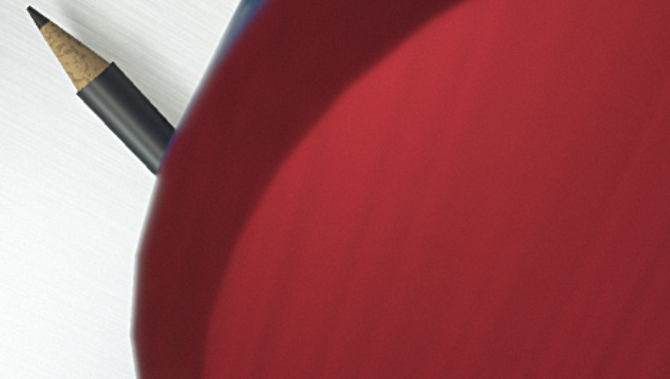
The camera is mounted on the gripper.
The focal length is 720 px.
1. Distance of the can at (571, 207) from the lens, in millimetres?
About 29 mm.
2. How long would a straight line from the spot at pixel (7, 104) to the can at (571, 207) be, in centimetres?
About 16.0 cm.
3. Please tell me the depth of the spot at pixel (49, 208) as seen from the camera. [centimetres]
About 17.5 cm.
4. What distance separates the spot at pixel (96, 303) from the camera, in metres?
About 0.187 m.
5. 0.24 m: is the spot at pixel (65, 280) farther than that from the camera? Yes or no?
No.
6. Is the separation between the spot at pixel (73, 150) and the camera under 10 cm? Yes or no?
No.
